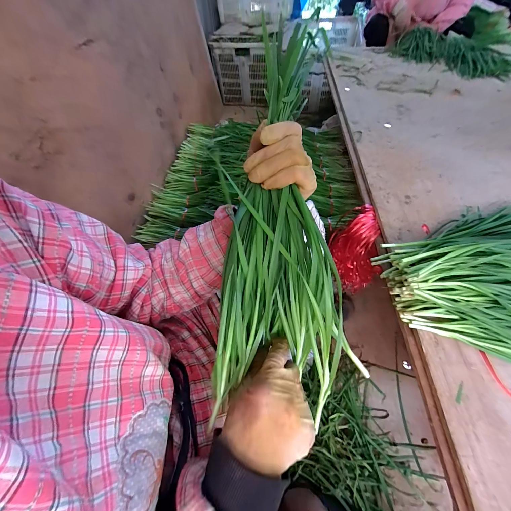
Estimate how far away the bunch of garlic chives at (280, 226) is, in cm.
24.3
